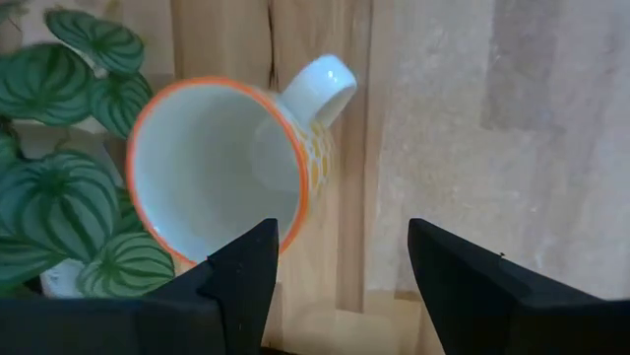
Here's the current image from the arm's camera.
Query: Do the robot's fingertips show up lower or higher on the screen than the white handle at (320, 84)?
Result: lower
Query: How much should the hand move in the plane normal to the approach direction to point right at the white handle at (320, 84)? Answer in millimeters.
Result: 9 mm to the left and 48 mm up
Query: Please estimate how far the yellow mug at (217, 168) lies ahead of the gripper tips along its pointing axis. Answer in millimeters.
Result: 92 mm
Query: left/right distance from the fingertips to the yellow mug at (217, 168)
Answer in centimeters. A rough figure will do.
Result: 7 cm to the left
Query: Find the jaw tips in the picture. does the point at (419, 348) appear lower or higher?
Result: lower
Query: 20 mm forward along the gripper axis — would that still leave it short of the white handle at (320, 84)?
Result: yes
